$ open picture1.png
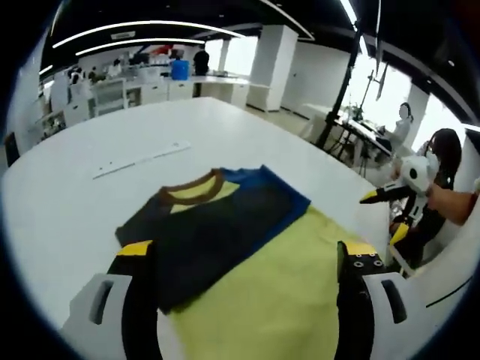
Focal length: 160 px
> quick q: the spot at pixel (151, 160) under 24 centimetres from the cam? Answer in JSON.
{"value": false}
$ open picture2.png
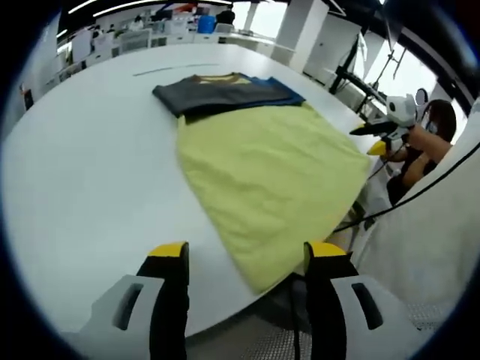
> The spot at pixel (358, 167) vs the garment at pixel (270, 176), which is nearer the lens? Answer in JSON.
{"value": "garment at pixel (270, 176)"}
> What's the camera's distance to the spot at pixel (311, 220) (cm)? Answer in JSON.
{"value_cm": 17.4}
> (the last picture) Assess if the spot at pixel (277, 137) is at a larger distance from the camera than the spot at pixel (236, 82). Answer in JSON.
{"value": false}
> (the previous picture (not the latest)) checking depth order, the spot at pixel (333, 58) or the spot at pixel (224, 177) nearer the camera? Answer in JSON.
{"value": "spot at pixel (224, 177)"}
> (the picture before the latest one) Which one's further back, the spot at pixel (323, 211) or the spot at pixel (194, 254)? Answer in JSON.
{"value": "spot at pixel (323, 211)"}
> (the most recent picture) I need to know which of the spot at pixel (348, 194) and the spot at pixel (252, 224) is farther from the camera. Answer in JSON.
{"value": "spot at pixel (348, 194)"}
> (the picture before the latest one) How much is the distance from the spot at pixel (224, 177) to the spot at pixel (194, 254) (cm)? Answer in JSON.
{"value_cm": 18.4}
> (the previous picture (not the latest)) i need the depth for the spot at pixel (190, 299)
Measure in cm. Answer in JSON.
{"value_cm": 14.5}
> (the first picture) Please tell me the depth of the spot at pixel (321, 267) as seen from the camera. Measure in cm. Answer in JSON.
{"value_cm": 20.8}
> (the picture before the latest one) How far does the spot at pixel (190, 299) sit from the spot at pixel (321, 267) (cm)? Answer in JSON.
{"value_cm": 20.2}
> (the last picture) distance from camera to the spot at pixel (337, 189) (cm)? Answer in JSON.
{"value_cm": 21.7}
